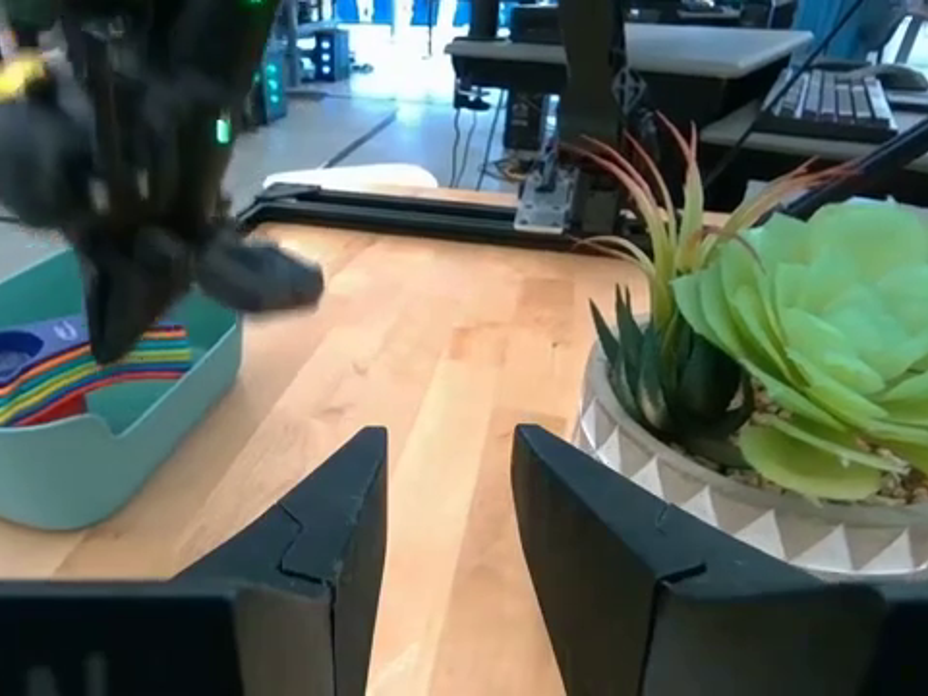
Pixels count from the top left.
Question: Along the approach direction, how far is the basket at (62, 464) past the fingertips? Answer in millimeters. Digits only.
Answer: 156

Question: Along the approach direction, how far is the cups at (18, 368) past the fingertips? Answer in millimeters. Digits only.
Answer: 195

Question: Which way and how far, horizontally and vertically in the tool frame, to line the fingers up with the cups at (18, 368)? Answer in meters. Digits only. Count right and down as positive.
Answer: -0.201, 0.058

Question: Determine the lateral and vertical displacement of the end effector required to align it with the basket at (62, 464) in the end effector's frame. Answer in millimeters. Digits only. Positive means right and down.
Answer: -164, 90

